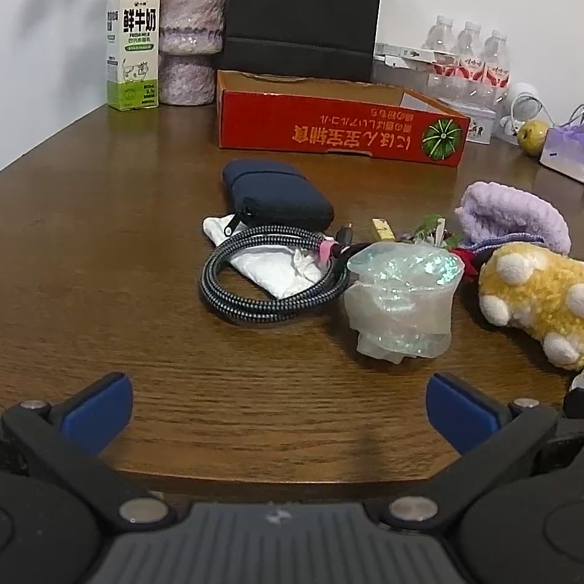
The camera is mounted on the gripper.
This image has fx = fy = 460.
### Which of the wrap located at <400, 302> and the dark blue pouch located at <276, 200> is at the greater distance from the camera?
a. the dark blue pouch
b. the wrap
a. the dark blue pouch

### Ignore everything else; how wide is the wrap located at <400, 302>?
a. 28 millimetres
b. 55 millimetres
b. 55 millimetres

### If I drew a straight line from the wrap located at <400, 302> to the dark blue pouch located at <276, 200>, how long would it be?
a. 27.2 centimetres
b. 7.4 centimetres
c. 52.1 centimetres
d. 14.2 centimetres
d. 14.2 centimetres

